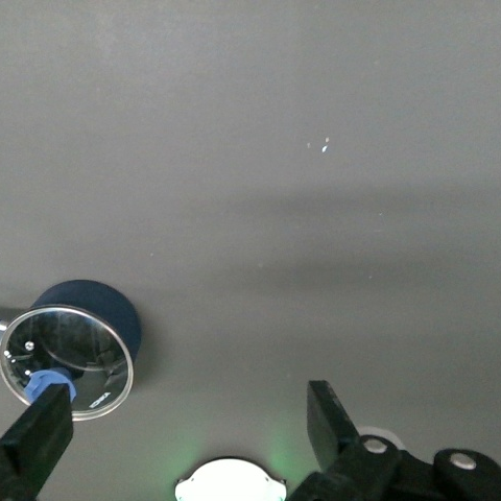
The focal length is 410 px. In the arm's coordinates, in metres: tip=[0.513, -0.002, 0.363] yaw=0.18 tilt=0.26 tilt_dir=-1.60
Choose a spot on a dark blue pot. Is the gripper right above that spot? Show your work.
Dark blue pot: at (94, 309)
Going straight down, the gripper lands at: (222, 206)
Error right in the picture: about -0.161 m
Error up in the picture: about -0.119 m
Picture right, in the arm's axes = (cos(yaw), sin(yaw)) = (cos(0.18), sin(0.18)) = (0.984, 0.179)
Picture up, in the arm's axes = (-sin(yaw), cos(yaw)) = (-0.179, 0.984)
Move = error right * picture right + error up * picture up = -0.161 * (0.984, 0.179) + (-0.119) * (-0.179, 0.984) = (-0.137, -0.146) m
Goal = tip + move = (0.513, -0.002) + (-0.137, -0.146) = (0.376, -0.148) m
Length of the move = sqrt((-0.137)^2 + (-0.146)^2) = 0.200 m
Lined up (within 0.02 m)? 0.200 >= 0.02, so no
